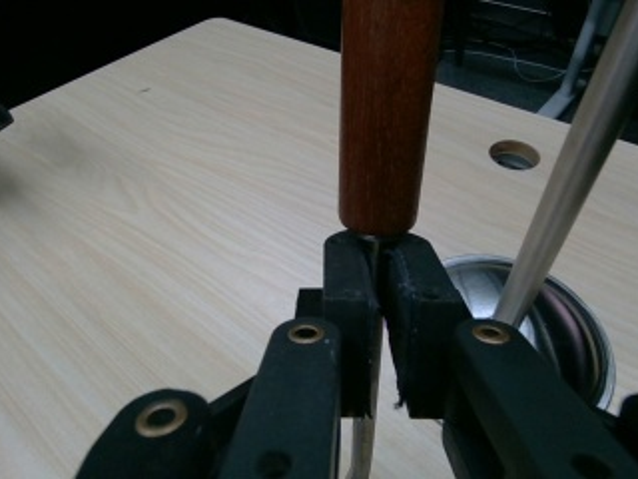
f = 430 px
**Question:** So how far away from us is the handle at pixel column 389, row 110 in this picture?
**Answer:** 8.1 centimetres

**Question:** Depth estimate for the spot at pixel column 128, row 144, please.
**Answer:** 49.1 centimetres

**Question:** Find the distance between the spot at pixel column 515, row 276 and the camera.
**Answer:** 24.2 centimetres

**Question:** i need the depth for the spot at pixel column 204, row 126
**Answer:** 50.6 centimetres

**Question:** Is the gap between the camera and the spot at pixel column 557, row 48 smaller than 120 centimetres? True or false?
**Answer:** False

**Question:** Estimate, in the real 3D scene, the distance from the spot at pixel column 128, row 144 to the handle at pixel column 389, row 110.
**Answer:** 47.5 centimetres

